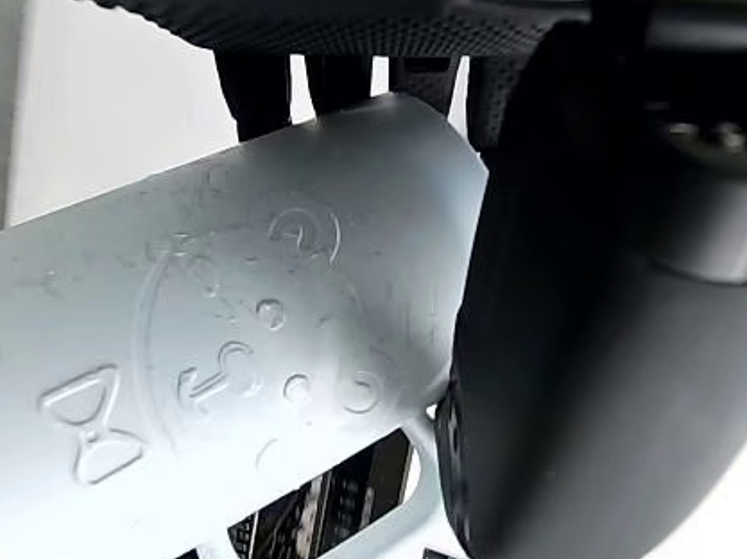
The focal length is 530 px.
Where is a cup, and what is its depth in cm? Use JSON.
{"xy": [90, 386], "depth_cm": 8.1}
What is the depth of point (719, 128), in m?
0.048
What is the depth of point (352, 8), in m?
0.062
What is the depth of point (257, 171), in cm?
9.4
